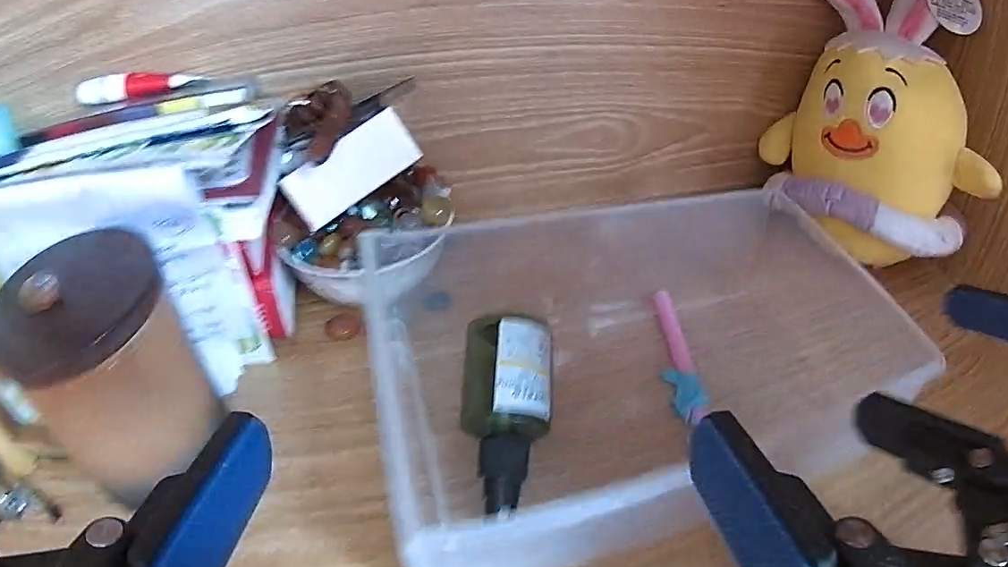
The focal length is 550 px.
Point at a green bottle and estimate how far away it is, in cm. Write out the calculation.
Location: (508, 349)
Edges: (460, 411), (550, 418)
Size in the image = sqrt((550 - 460)**2 + (418 - 411)**2) = 90 px
True size ~ 4.0 cm
Distance = focal length * true size / size in the image = 550 * 4.0 / 90 = 24.4 cm
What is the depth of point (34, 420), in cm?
20.5
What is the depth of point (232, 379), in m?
0.286
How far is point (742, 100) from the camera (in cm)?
40.0
